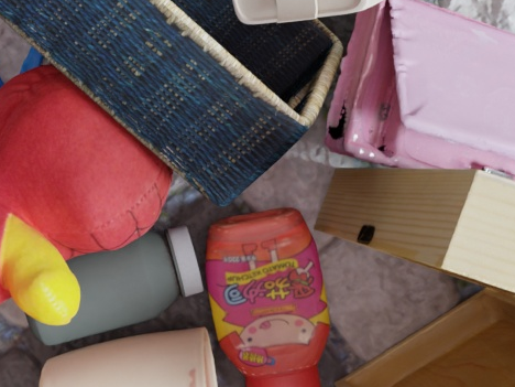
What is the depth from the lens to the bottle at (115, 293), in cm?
62.9
